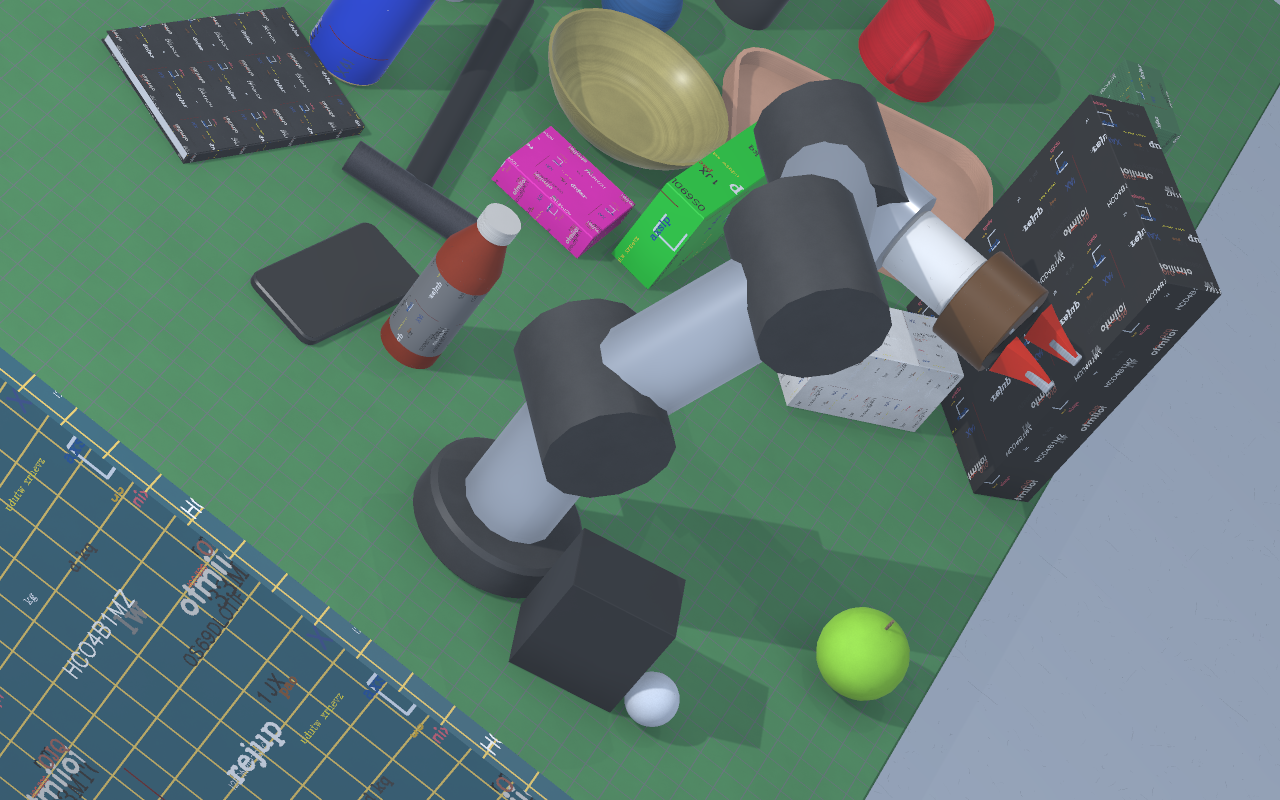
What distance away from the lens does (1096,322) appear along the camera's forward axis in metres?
3.414

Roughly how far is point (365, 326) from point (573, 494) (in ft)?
0.876

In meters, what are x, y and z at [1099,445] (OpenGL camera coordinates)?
(0.540, -0.053, -5.106)

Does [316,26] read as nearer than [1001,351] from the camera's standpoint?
No

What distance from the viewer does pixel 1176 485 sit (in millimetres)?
5135

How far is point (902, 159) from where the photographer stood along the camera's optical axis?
3.759 m

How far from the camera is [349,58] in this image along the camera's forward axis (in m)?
3.411

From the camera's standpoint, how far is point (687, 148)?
11.753 ft

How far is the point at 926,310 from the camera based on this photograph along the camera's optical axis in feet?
11.828

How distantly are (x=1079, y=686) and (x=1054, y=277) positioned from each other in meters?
1.405

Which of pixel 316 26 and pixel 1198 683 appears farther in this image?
pixel 1198 683

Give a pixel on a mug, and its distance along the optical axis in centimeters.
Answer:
(924, 44), 376.4 centimeters

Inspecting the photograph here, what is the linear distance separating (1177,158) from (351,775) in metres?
1.658

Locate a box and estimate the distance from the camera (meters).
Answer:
(563, 191), 3.446 meters

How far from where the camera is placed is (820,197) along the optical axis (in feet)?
9.893

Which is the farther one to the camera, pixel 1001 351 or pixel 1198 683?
pixel 1198 683

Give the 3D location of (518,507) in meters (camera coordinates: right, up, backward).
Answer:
(-0.087, -0.077, -3.118)

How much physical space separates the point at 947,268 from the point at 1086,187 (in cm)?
30.9

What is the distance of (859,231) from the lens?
9.914 ft
